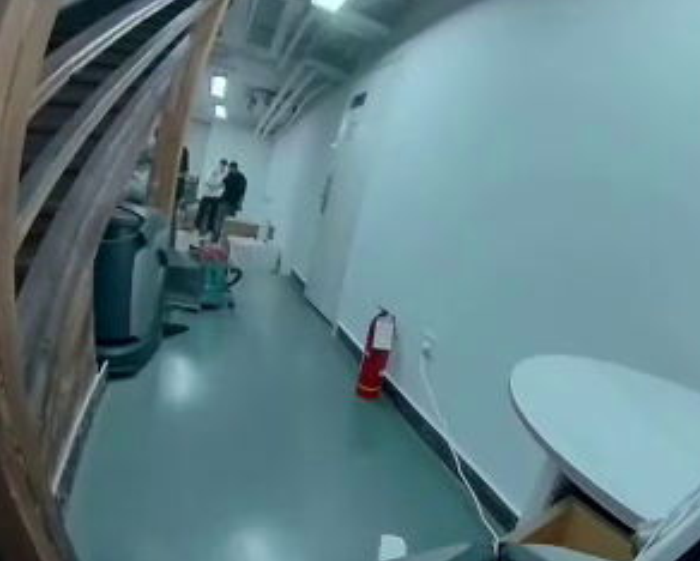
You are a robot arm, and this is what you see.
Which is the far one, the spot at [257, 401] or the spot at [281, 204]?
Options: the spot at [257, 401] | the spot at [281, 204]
the spot at [281, 204]
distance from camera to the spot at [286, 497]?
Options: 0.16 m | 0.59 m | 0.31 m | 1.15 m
1.15 m
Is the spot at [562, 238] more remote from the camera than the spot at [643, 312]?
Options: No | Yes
Yes
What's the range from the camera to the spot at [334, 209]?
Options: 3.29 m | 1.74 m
3.29 m
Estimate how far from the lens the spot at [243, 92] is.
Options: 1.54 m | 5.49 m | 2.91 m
5.49 m
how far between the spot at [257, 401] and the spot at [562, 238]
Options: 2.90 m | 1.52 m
1.52 m
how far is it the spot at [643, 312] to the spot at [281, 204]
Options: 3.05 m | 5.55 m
5.55 m
